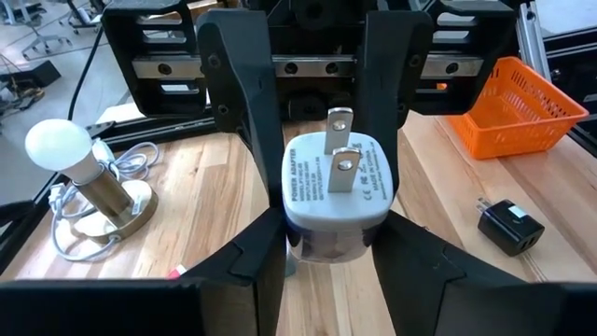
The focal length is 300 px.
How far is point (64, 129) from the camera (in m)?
0.332
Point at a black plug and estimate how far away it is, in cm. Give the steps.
Position in the image: (508, 227)
Edges: (492, 241), (517, 207)
Size in the image = sqrt((517 - 492)**2 + (241 - 207)**2) = 42 px
True size ~ 3.8 cm
Distance = focal length * true size / size in the image = 300 * 3.8 / 42 = 27.1 cm
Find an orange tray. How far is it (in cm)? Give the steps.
Position in the image: (527, 102)
Edges: (479, 159), (547, 82)
Size in the image = sqrt((547 - 479)**2 + (159 - 82)**2) = 103 px
True size ~ 12.5 cm
Distance = focal length * true size / size in the image = 300 * 12.5 / 103 = 36.4 cm
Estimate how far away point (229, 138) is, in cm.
51.3
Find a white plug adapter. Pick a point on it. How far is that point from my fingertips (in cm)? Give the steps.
Where the fingertips would meet: at (328, 223), depth ~ 11.0 cm
White plug adapter: at (337, 174), depth ~ 7.3 cm
Forward = object depth - fingertip depth = 7.3 - 11.0 = -3.7 cm
Right of the fingertips ~ -0.1 cm
Down from the fingertips ~ -1.8 cm
Distance = sqrt(forward**2 + right**2 + down**2) = sqrt((-3.7)**2 + (-0.1)**2 + (-1.8)**2) = 4.1 cm
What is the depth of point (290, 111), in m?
0.167
